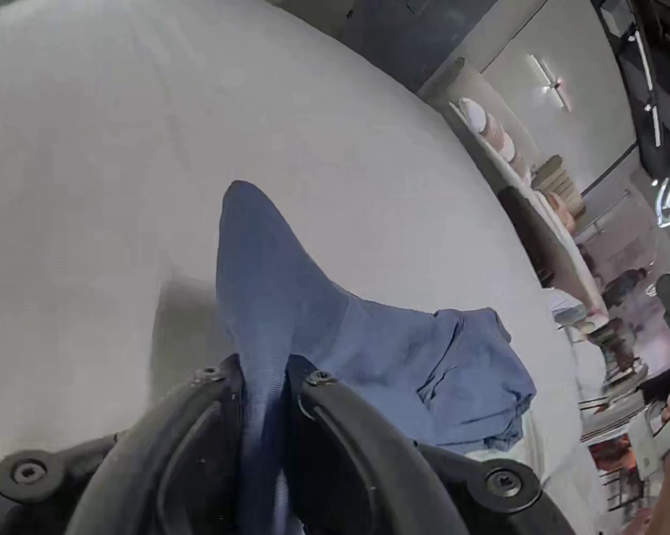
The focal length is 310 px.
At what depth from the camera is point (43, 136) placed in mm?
150

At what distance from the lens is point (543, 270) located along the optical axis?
1.595m

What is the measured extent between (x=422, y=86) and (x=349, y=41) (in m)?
0.932

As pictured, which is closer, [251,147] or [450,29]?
[251,147]

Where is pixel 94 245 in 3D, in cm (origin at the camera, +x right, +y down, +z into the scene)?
(-15.4, -1.0, 15.5)

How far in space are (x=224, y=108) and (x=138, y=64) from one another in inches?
5.05

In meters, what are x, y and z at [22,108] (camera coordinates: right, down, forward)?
(-0.267, -0.134, 0.140)

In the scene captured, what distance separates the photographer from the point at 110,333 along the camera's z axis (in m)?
0.142

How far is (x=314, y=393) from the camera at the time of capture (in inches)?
3.34

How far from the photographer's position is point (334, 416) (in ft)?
0.250

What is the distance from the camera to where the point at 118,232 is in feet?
0.560

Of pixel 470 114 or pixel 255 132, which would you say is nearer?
pixel 255 132

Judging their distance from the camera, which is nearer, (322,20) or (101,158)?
(101,158)

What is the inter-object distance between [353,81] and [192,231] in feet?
2.335

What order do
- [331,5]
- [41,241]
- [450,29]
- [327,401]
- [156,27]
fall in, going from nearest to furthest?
[327,401] < [41,241] < [156,27] < [331,5] < [450,29]

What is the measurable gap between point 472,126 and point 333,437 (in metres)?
3.055

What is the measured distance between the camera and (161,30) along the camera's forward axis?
325 mm

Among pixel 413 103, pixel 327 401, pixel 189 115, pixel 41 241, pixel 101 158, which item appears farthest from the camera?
pixel 413 103

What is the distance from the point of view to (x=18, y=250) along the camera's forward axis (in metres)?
0.117

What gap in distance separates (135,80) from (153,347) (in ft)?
0.955

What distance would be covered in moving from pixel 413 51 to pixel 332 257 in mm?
3057

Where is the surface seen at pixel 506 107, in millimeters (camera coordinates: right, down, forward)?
(1997, -1668, 2797)

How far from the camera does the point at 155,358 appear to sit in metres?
0.153
